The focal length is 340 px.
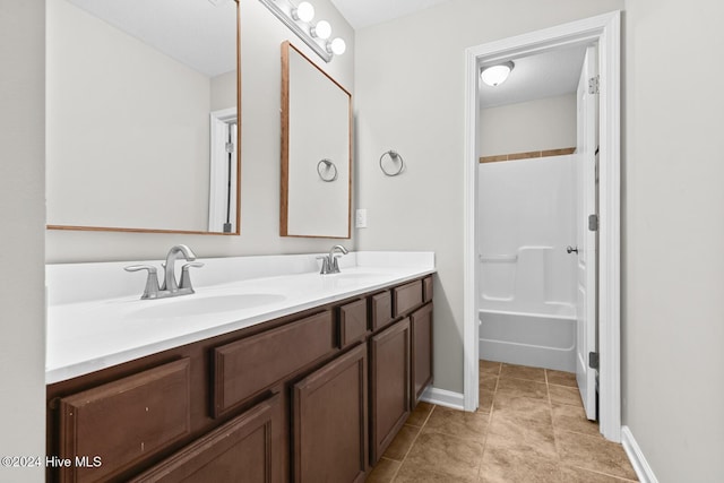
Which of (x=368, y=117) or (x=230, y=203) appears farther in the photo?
(x=368, y=117)

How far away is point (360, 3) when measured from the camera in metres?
2.03

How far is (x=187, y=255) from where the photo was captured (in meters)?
0.97

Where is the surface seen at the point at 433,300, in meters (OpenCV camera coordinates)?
(0.43, 0.35, 2.02)

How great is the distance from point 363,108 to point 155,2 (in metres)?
1.31

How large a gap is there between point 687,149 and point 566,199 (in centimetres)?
208

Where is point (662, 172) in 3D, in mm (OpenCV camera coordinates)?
(1088, -250, 1229)

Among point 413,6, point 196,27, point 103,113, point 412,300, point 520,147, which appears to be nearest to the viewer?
point 103,113

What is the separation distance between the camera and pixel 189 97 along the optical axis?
1.22 m

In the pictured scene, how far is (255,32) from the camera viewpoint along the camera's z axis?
1.49 meters

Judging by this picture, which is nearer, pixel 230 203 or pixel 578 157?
pixel 230 203

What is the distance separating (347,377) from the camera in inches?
43.0

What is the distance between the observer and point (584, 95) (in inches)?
74.2

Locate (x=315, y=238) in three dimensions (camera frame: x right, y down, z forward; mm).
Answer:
(-259, -19, 1872)

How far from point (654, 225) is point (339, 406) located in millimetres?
1326

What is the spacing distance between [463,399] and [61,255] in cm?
192

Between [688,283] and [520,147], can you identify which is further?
[520,147]

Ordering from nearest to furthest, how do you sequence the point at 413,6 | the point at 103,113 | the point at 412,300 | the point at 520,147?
the point at 103,113
the point at 412,300
the point at 413,6
the point at 520,147

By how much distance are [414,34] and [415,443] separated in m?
2.27

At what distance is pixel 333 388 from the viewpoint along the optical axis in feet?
3.32

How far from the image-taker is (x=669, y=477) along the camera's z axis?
1146 mm

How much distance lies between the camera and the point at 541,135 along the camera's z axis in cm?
314

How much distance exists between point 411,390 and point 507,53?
6.08 ft
